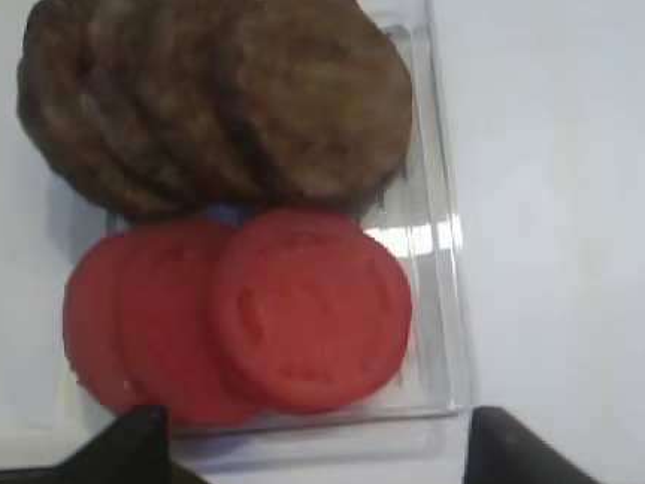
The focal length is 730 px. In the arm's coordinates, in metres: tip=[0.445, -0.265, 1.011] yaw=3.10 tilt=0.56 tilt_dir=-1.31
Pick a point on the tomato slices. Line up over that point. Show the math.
Tomato slices: pixel (242, 323)
Spot straight below the gripper: (398, 439)
Error right in the picture ≈ -0.054 m
Error up in the picture ≈ 0.043 m
Picture right, in the arm's axes = (cos(yaw), sin(yaw)) = (cos(3.10), sin(3.10)) = (-0.999, 0.042)
Picture up, in the arm's axes = (-sin(yaw), cos(yaw)) = (-0.042, -0.999)
Move = error right * picture right + error up * picture up = -0.054 * (-0.999, 0.042) + 0.043 * (-0.042, -0.999) = (0.052, -0.045) m
New position = tip + move = (0.445, -0.265) + (0.052, -0.045) = (0.497, -0.310) m
Length of the move = sqrt(0.052^2 + (-0.045)^2) = 0.069 m
Lined up before the move (within 0.02 m)? 0.069 >= 0.02, so no
